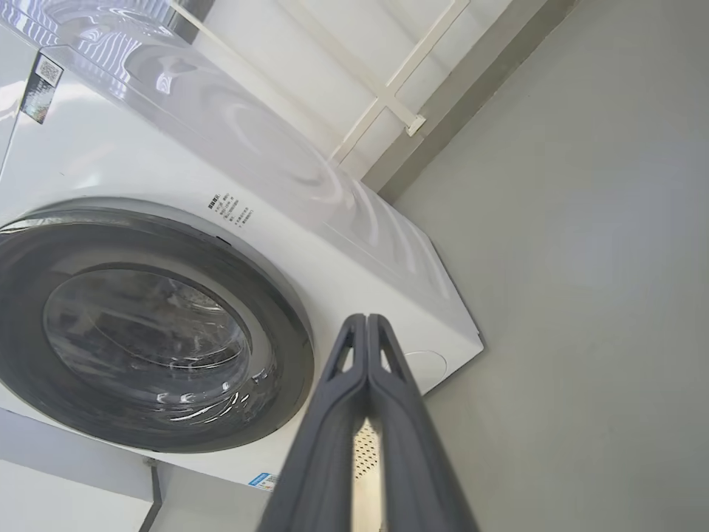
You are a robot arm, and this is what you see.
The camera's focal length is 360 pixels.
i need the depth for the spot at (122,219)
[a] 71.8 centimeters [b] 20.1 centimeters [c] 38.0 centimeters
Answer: c
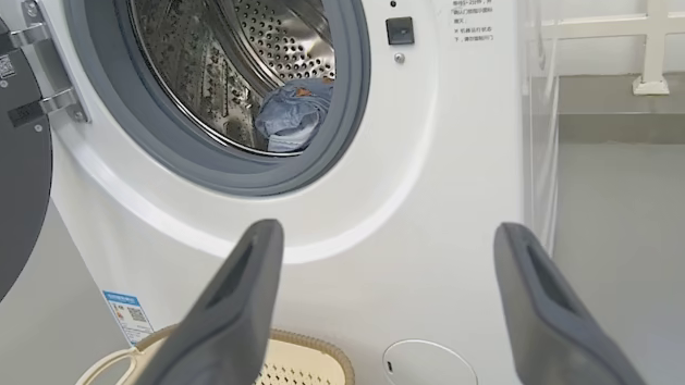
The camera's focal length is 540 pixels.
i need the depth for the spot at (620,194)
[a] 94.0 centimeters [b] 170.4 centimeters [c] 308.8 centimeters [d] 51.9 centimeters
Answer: a
